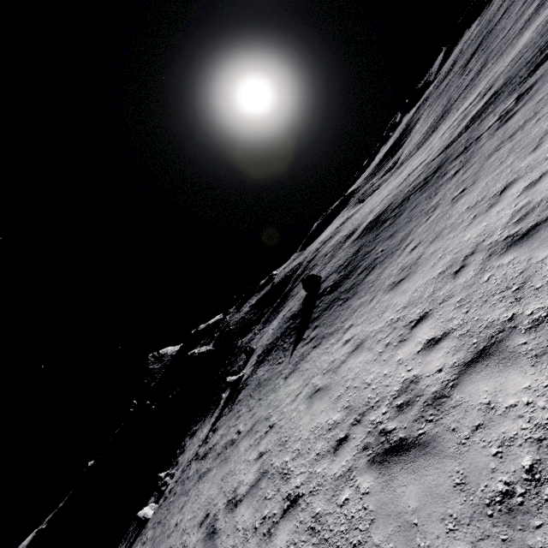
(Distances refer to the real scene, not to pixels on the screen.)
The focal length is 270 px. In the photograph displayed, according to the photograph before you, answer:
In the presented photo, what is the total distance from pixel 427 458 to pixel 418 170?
21.3 meters

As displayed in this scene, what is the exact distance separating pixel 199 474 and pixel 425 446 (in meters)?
12.4

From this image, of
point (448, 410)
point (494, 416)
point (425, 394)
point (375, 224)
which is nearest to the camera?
point (494, 416)

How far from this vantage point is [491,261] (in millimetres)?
4926

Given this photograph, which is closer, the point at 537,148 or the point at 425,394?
the point at 425,394

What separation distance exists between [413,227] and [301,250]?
49.1 meters

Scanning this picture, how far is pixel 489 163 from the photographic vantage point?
29.7ft

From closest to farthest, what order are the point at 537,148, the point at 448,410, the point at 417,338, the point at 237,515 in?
the point at 448,410 < the point at 417,338 < the point at 237,515 < the point at 537,148

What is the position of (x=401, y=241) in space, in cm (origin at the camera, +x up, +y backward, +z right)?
(142, -1178, 547)

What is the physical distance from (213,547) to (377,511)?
16.4 feet

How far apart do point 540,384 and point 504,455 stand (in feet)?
2.47

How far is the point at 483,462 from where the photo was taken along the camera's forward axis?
2.48m

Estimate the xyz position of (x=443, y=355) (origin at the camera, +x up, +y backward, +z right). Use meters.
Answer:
(-1.23, -4.13, 2.56)

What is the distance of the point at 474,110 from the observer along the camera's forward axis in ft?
59.9

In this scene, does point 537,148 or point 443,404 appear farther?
point 537,148

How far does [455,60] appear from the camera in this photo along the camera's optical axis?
48625 mm

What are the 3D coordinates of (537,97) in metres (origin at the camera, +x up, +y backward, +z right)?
(6.03, -9.35, 8.99)

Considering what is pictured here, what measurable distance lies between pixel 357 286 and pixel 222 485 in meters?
9.06

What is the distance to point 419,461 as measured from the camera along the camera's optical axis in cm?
308

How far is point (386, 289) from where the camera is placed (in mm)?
9055

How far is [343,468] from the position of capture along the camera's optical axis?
4160mm

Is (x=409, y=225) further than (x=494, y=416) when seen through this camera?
Yes

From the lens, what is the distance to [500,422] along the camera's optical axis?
103 inches
